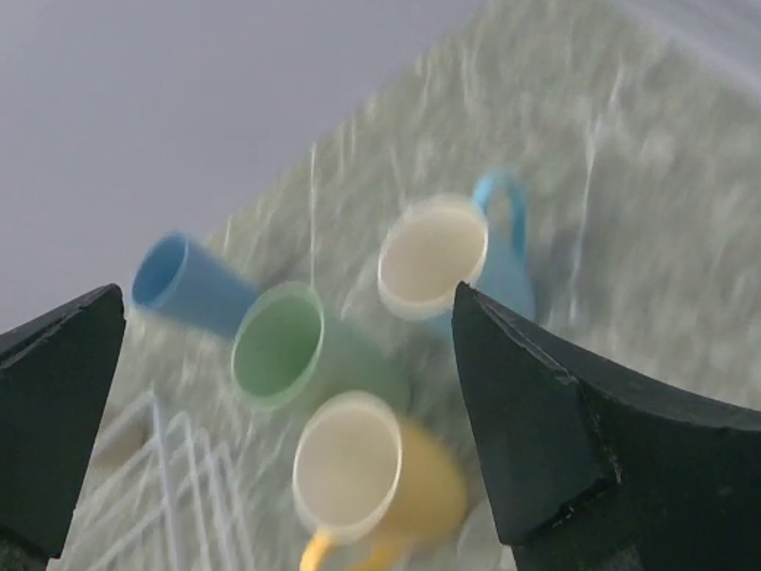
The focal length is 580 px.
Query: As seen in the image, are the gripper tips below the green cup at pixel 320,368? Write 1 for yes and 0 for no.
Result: 0.
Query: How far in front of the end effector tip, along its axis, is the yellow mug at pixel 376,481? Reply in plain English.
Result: About 3.2 centimeters.
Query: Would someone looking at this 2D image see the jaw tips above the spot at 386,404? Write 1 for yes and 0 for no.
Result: 1.
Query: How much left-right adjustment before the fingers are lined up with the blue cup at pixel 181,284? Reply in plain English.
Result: For the blue cup at pixel 181,284: 11.1 centimeters left.
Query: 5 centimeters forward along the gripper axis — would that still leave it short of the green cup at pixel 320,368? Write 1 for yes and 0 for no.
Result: 1
